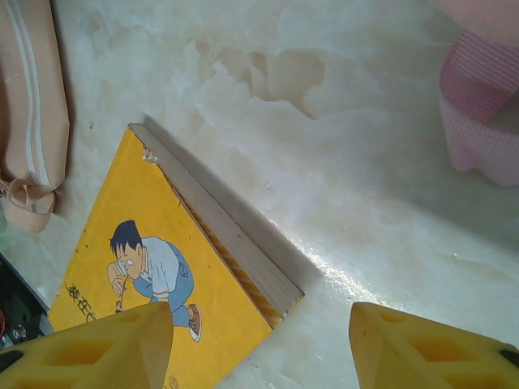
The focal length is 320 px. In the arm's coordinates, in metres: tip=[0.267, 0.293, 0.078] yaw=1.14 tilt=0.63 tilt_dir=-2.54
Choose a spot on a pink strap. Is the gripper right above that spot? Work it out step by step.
Pink strap: pixel (480, 70)
Spot straight below the gripper: (336, 255)
Error right in the picture ≈ 0.049 m
Error up in the picture ≈ 0.074 m
Picture right, in the arm's axes = (cos(yaw), sin(yaw)) = (cos(1.14), sin(1.14)) = (0.418, 0.909)
Picture up, in the arm's axes = (-sin(yaw), cos(yaw)) = (-0.909, 0.418)
Move = error right · picture right + error up · picture up = 0.049 · (0.418, 0.909) + 0.074 · (-0.909, 0.418) = (-0.047, 0.075) m
Goal = tip + move = (0.267, 0.293) + (-0.047, 0.075) = (0.220, 0.368) m
Length of the move = √((-0.047)² + 0.075²) = 0.089 m
Lined up (within 0.02 m)? 0.089 ≥ 0.02, so no
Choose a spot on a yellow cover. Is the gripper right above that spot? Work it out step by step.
Yellow cover: pixel (143, 243)
Spot straight below the gripper: (336, 255)
Error right in the picture ≈ -0.117 m
Error up in the picture ≈ -0.008 m (as if seen from straight overhead; perspective puts the point's pixel above the landing spot)
Picture right, in the arm's axes = (cos(yaw), sin(yaw)) = (cos(1.14), sin(1.14)) = (0.418, 0.909)
Picture up, in the arm's axes = (-sin(yaw), cos(yaw)) = (-0.909, 0.418)
Move = error right · picture right + error up · picture up = -0.117 · (0.418, 0.909) + (-0.008) · (-0.909, 0.418) = (-0.042, -0.110) m
Goal = tip + move = (0.267, 0.293) + (-0.042, -0.110) = (0.225, 0.183) m
Length of the move = √((-0.042)² + (-0.110)²) = 0.118 m
Lined up (within 0.02 m)? 0.118 ≥ 0.02, so no
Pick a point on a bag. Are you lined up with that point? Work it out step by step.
Bag: pixel (33, 104)
Spot straight below the gripper: (336, 255)
Error right in the picture ≈ -0.229 m
Error up in the picture ≈ 0.084 m
Picture right, in the arm's axes = (cos(yaw), sin(yaw)) = (cos(1.14), sin(1.14)) = (0.418, 0.909)
Picture up, in the arm's axes = (-sin(yaw), cos(yaw)) = (-0.909, 0.418)
Move = error right · picture right + error up · picture up = -0.229 · (0.418, 0.909) + 0.084 · (-0.909, 0.418) = (-0.172, -0.173) m
Goal = tip + move = (0.267, 0.293) + (-0.172, -0.173) = (0.095, 0.120) m
Length of the move = √((-0.172)² + (-0.173)²) = 0.244 m
Lined up (within 0.02 m)? 0.244 ≥ 0.02, so no
